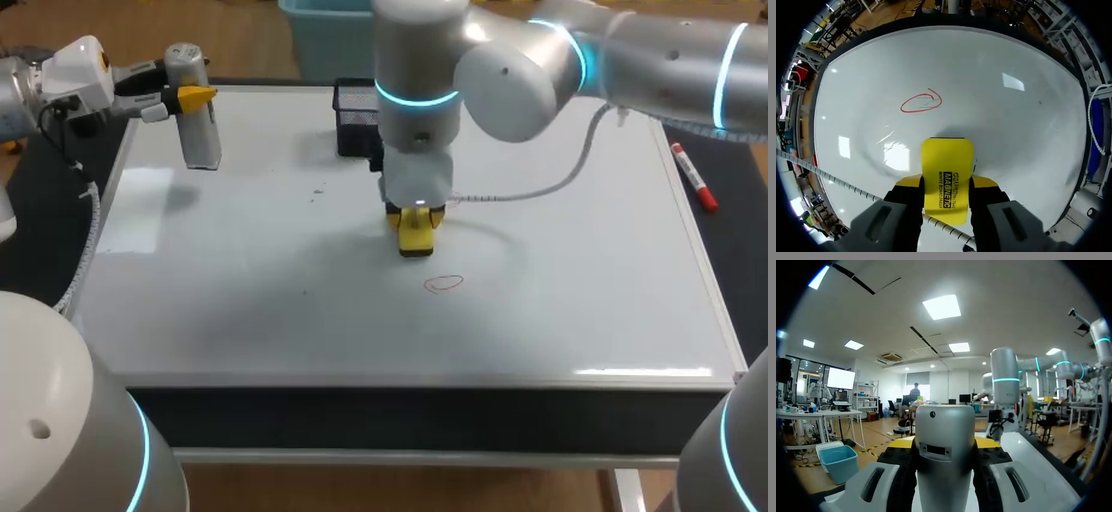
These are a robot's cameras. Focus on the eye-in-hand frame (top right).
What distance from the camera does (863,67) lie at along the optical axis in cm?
14.1

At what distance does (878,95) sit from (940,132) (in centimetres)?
10.9

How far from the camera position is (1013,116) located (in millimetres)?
137

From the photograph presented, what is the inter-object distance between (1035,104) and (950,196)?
0.605 ft

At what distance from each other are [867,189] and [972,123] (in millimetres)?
213

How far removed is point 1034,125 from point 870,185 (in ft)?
0.960

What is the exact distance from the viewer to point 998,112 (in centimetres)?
13.7

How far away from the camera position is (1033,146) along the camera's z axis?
13.6 cm

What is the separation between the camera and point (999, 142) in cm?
13.7

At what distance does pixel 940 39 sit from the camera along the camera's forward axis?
13.8 cm

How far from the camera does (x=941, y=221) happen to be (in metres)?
0.090

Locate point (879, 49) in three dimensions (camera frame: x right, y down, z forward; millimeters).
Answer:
(-128, -152, 141)

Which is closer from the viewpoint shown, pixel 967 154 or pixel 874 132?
pixel 967 154

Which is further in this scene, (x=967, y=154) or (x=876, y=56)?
(x=876, y=56)

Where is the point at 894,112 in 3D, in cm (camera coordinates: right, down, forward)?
(-7.1, -2.3, 13.9)

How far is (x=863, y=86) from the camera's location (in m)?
0.141

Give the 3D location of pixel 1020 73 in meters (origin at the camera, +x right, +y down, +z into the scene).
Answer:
(0.123, -0.091, 0.136)

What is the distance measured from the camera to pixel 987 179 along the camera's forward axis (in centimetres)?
8.9

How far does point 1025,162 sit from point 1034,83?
5.27 inches

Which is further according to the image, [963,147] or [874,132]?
[874,132]
